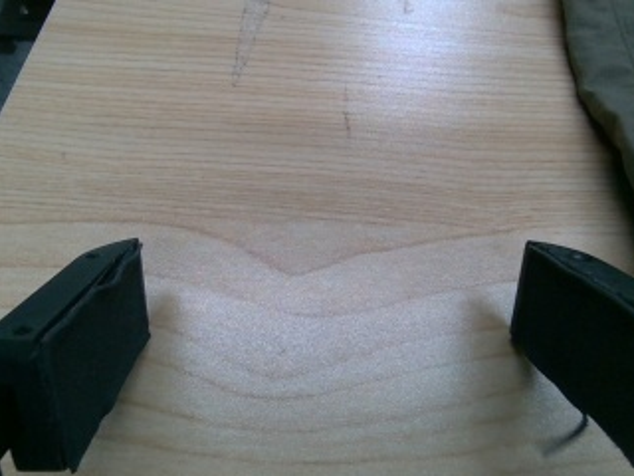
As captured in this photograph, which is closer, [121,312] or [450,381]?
[121,312]

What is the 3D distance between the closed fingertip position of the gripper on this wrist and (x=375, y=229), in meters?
0.016

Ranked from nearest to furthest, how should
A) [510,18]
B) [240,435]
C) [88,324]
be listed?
[88,324] < [240,435] < [510,18]

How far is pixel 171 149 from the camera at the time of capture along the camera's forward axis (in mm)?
124

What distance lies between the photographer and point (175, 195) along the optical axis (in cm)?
11.7

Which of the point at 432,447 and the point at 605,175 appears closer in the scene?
the point at 432,447

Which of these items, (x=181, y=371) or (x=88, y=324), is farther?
(x=181, y=371)

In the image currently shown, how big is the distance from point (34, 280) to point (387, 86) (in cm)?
11.7

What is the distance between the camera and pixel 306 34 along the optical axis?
15.1 cm

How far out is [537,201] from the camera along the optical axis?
0.123m

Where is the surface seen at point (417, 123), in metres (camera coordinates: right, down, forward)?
(0.030, -0.035, 0.134)

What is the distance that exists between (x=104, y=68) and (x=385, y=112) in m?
0.094

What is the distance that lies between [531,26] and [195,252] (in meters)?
0.144

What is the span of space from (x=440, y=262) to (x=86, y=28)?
144mm

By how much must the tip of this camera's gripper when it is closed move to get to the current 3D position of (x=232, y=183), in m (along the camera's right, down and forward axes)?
(-0.026, -0.023, 0.006)

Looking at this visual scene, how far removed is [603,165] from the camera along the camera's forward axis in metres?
0.130

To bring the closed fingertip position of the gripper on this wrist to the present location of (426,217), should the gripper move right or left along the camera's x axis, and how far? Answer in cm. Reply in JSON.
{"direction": "right", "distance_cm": 2.7}

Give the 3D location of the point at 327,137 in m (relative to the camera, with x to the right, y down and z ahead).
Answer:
(0.003, -0.030, 0.129)

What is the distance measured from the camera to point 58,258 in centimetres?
10.6

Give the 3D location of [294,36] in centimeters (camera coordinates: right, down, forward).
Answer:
(-0.8, -7.1, 15.0)

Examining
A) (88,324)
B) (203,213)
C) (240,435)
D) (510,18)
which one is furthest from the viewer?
(510,18)

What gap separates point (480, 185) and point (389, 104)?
38 millimetres

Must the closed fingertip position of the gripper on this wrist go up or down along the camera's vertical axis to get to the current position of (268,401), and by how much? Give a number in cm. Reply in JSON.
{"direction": "down", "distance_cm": 2.8}

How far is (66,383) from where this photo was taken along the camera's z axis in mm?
60

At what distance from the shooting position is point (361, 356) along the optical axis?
9.9 cm

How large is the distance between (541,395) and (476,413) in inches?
0.62

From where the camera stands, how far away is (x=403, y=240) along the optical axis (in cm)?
11.4
